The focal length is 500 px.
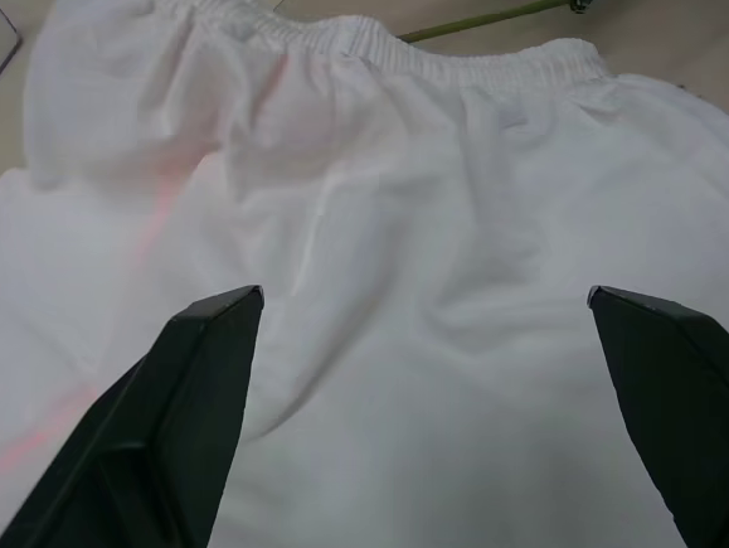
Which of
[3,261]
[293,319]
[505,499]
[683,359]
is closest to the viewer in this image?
[683,359]

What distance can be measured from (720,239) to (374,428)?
14.7 centimetres

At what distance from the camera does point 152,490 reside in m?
0.062

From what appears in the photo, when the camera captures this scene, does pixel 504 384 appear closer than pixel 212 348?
No

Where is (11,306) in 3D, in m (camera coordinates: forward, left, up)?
(0.234, 0.164, -0.015)

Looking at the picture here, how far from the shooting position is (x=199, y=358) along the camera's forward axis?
70mm

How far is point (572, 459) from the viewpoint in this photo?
0.473 feet

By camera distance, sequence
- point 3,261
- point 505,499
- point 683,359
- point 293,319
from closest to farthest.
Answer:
point 683,359 → point 505,499 → point 293,319 → point 3,261

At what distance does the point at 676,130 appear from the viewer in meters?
0.214

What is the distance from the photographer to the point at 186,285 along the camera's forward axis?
0.692ft

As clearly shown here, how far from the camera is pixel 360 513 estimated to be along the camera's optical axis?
0.148 metres

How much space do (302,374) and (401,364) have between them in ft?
0.114

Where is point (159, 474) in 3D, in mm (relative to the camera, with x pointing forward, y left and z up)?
(60, 25, -24)

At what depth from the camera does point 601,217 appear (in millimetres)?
197

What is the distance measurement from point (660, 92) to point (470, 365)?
0.167 m

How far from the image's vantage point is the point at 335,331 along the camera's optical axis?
7.16 inches

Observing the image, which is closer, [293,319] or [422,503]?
[422,503]

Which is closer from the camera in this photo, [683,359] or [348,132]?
[683,359]

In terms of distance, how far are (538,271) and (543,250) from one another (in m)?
0.011

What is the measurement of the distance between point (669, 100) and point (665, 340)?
19.8 cm

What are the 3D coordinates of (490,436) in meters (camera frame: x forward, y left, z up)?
(0.154, -0.040, -0.051)

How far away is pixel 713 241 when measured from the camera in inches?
7.14
